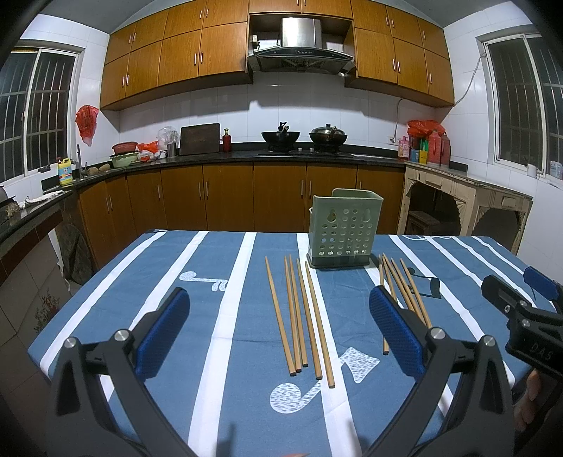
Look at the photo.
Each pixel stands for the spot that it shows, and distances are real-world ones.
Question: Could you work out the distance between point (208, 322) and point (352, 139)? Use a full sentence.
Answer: The estimated distance from point (352, 139) to point (208, 322) is 205.5 centimetres.

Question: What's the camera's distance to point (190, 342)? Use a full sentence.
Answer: From the lens, point (190, 342) is about 23.2 centimetres away.

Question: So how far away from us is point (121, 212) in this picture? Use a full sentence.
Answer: The estimated depth of point (121, 212) from the camera is 143.5 centimetres.

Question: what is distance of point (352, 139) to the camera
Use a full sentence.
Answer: The camera sees point (352, 139) at a depth of 187.8 centimetres.

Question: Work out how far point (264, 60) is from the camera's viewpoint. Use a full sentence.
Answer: In camera coordinates, point (264, 60) has a depth of 135.7 centimetres.

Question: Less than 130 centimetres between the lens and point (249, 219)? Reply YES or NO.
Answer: NO

